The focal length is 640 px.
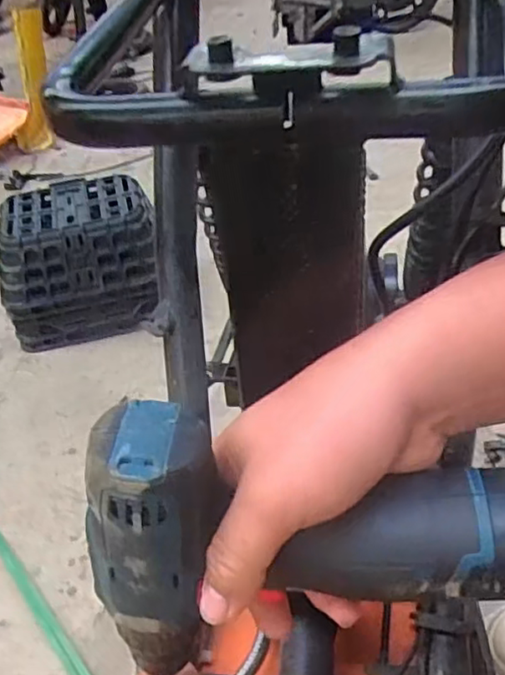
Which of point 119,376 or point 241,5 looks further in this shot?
point 119,376

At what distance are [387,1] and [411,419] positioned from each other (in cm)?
30.7

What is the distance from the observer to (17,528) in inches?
34.50

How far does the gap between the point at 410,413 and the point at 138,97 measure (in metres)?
0.157

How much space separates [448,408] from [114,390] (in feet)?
2.912

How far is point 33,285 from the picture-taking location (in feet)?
3.658

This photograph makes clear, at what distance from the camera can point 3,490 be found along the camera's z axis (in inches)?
36.67

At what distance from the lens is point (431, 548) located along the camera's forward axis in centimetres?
24.1

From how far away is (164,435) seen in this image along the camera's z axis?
0.238 metres

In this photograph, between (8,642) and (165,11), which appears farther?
(8,642)

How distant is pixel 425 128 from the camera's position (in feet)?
0.787

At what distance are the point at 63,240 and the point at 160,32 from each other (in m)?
0.747

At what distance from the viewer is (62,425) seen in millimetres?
1025

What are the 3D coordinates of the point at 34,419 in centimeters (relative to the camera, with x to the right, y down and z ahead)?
(-35.9, 13.7, 104.4)

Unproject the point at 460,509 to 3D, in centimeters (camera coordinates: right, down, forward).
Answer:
(8.1, 6.7, 24.4)

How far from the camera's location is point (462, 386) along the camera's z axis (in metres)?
0.246

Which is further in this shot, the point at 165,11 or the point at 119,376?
the point at 119,376

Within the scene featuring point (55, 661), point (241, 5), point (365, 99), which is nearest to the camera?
point (365, 99)

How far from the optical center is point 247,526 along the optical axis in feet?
0.776

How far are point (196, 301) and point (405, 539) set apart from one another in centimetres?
27.5

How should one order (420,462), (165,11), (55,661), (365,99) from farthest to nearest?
1. (55,661)
2. (165,11)
3. (420,462)
4. (365,99)

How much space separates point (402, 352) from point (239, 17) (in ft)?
1.090

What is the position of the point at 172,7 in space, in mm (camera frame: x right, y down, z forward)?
(-51, -208, 430)
